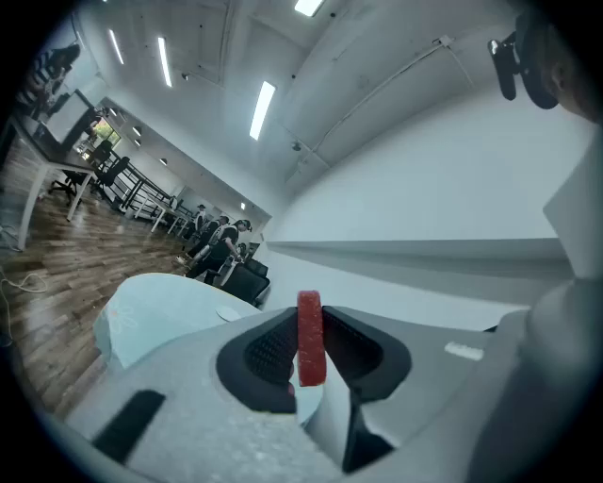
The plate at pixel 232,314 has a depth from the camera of 2.4 feet.
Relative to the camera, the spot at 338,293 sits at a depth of 3.1 feet.
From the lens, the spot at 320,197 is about 6.4 feet away.
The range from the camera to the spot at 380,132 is 5.1 feet.
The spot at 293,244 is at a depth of 6.5 feet.
